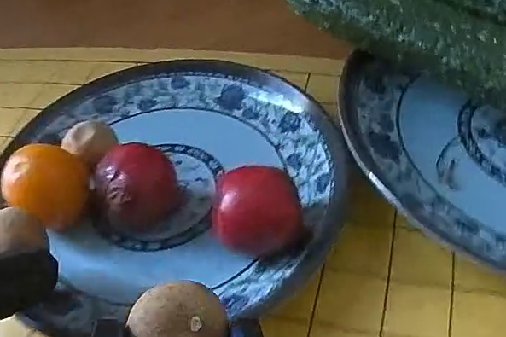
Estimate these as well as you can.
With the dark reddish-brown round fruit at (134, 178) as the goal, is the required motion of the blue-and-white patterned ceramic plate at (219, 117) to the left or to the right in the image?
left
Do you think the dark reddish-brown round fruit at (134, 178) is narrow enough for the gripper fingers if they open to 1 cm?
No.
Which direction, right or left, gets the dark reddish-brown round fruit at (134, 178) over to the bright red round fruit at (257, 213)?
right
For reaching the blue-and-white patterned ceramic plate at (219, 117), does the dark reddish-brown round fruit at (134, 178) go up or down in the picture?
up
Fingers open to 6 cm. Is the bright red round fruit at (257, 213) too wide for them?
No.
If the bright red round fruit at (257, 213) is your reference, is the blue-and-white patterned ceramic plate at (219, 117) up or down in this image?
up
